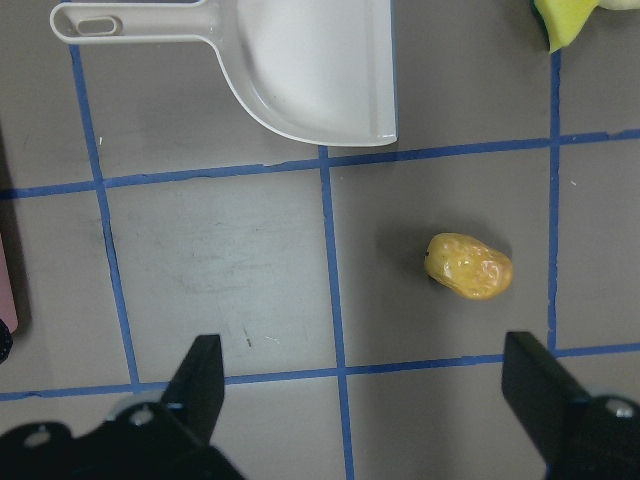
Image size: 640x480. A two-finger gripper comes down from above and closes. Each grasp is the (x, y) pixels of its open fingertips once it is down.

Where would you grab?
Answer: [[444, 297], [484, 232]]

